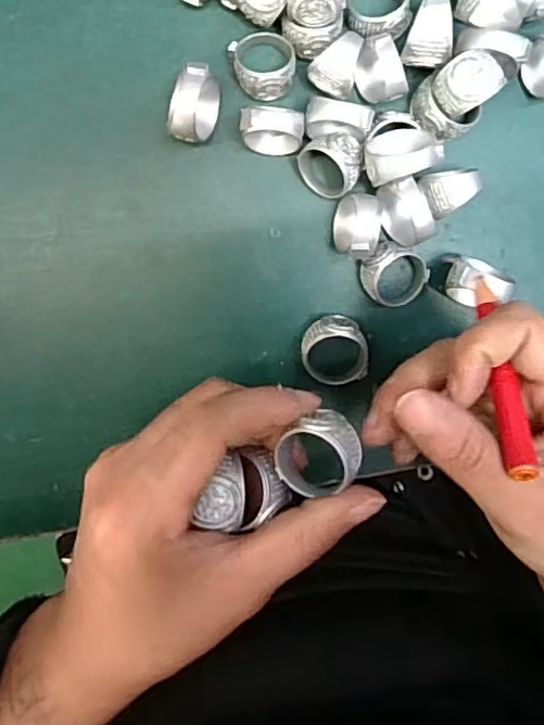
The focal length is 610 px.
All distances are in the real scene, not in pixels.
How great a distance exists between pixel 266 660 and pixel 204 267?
0.236 metres

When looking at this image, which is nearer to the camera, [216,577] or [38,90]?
[216,577]

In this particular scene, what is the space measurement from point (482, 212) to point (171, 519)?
0.575 ft

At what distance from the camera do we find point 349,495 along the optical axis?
189 millimetres

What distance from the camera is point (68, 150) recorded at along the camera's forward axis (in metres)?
0.239

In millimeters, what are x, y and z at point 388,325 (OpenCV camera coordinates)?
(49, -17, 257)

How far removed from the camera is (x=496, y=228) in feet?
0.827

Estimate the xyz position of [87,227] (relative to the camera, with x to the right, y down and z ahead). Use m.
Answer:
(-0.076, -0.056, 0.245)

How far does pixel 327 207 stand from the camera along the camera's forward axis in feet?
0.805

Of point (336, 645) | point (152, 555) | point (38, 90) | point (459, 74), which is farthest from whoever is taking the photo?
point (336, 645)

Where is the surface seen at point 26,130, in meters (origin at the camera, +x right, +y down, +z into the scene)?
(-0.100, -0.094, 0.237)

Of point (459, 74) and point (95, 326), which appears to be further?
point (95, 326)

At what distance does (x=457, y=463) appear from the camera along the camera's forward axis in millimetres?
183

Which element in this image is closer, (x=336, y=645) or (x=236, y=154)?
(x=236, y=154)

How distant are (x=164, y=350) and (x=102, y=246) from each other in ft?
0.164

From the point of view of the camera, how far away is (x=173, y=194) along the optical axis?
0.798ft

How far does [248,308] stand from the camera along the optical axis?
0.838 feet

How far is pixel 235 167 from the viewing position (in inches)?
9.50

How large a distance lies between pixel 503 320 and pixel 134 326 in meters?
0.146

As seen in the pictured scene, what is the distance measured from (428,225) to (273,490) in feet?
0.369

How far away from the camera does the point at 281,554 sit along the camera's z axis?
188 millimetres

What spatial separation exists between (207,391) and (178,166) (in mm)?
104

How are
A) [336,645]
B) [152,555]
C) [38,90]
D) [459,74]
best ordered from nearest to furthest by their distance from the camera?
[152,555] < [459,74] < [38,90] < [336,645]
